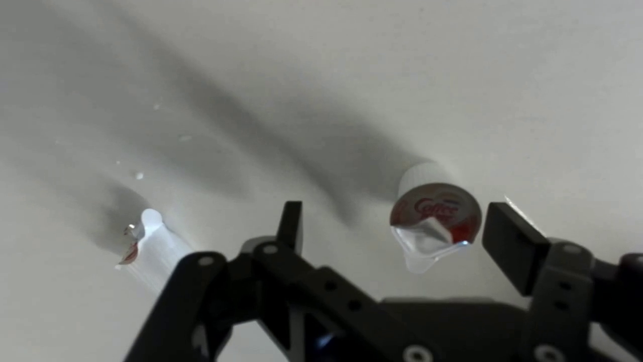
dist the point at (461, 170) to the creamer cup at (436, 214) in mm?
about 35 millimetres
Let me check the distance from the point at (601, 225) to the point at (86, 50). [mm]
about 247 millimetres
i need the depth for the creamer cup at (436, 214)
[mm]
about 146 millimetres
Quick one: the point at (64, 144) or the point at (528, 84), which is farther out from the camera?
the point at (64, 144)
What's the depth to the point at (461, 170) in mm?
about 169 millimetres
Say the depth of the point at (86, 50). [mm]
about 157 millimetres
